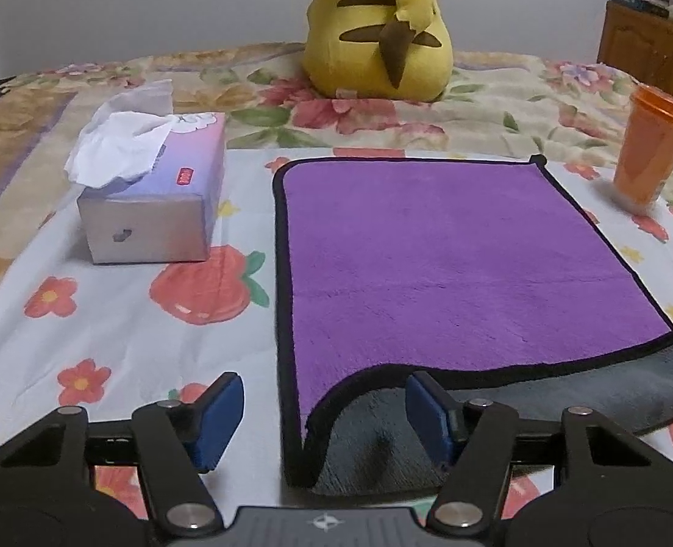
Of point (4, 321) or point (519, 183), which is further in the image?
point (519, 183)

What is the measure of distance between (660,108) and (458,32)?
141.6 cm

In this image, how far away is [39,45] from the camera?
1277 mm

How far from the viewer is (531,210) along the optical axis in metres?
0.39

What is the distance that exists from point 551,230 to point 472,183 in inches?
3.62

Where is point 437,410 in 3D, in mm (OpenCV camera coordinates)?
(26, 34, 109)

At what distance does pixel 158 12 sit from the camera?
4.319ft

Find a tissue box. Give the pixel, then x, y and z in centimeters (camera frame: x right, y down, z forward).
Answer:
[153,197], at (-11.7, -4.9, 27.3)

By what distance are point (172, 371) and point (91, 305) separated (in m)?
0.08

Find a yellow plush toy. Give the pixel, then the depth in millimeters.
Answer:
[382, 8], 563 millimeters

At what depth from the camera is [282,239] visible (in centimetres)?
32.8

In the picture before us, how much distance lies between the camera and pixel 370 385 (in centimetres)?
18.1

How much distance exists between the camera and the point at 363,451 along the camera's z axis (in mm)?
173

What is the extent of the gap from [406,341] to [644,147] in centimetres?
34.9

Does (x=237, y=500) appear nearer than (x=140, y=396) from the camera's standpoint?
Yes

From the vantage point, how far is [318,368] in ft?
0.79

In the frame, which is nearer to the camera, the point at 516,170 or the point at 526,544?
the point at 526,544

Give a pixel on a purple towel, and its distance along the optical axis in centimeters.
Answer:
(452,252), 33.2 centimeters

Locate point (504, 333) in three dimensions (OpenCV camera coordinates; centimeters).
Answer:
(10.6, 3.7, 27.1)

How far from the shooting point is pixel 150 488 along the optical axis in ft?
0.21
